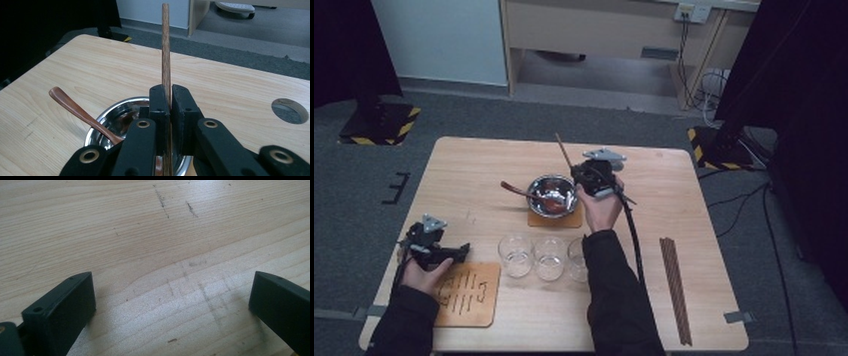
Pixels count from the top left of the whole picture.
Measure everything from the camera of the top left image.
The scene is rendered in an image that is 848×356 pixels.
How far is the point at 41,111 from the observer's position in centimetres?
30.8

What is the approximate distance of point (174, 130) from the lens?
0.089 metres

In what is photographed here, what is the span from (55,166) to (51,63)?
0.277 metres

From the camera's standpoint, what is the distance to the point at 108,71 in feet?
1.207

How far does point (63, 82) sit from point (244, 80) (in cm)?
37.9

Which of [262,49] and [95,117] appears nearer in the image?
[95,117]

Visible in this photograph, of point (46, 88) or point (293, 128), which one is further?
point (46, 88)

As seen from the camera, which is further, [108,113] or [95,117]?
[95,117]

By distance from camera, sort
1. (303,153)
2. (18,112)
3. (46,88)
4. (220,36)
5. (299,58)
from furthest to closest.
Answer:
(220,36)
(299,58)
(46,88)
(18,112)
(303,153)

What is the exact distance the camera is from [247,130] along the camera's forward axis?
24.6 centimetres

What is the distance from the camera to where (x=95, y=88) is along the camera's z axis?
33.7 centimetres

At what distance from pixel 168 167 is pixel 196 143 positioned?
0.76 inches

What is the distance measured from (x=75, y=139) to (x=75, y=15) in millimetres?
1226

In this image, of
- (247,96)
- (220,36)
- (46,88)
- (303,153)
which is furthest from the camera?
(220,36)

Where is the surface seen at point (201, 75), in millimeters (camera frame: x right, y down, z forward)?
(96, -25, 333)

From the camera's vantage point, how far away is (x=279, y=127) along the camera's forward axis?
0.244 metres

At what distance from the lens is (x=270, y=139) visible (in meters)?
0.233

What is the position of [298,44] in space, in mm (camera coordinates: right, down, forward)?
(1120, -340, 1265)

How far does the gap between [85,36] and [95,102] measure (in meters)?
0.270

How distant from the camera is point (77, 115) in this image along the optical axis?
0.215 meters

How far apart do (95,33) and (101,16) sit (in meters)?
0.188

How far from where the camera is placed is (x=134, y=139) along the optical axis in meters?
0.062

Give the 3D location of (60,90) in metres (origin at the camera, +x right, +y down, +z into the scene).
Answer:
(-0.129, 0.004, 0.219)
